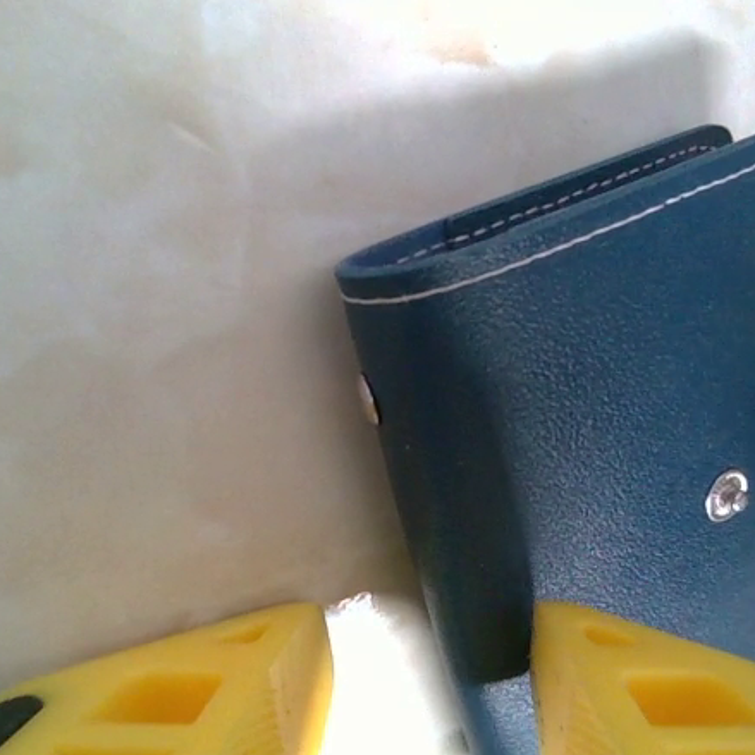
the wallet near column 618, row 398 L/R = right
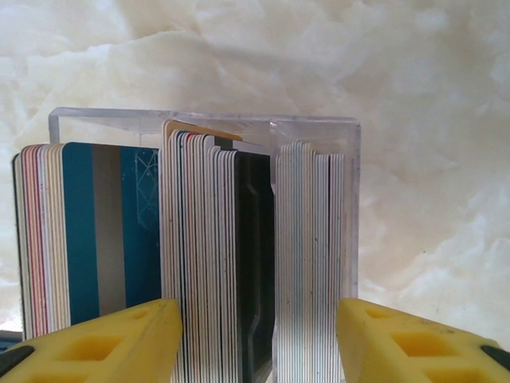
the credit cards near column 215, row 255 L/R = left
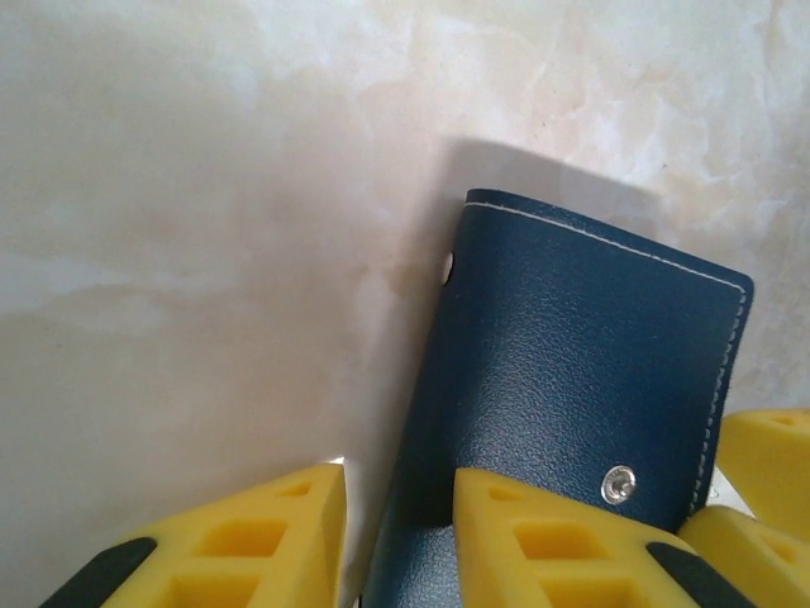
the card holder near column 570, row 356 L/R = right
